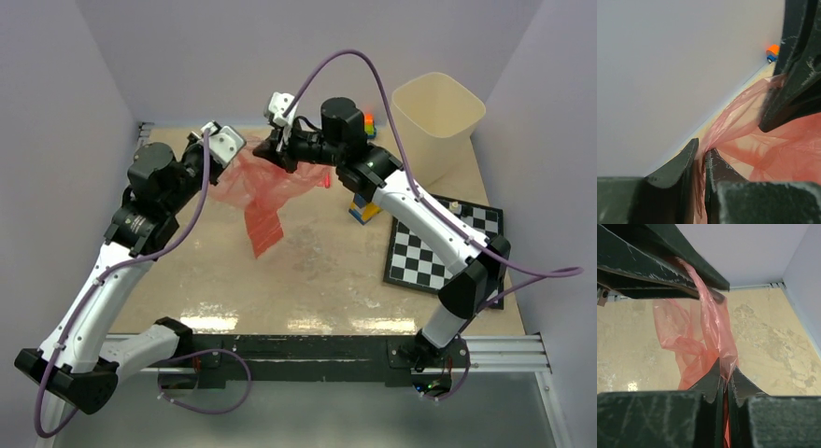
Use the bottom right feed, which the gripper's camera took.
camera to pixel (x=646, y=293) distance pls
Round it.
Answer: 15 centimetres
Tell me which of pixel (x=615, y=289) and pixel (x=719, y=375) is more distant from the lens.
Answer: Pixel (x=615, y=289)
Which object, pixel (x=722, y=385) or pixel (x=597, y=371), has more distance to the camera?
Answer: Pixel (x=597, y=371)
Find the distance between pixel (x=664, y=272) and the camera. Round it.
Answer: 11 centimetres
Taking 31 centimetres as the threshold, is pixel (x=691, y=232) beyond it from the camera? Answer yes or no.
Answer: Yes
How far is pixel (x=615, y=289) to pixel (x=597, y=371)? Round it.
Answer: 45 centimetres
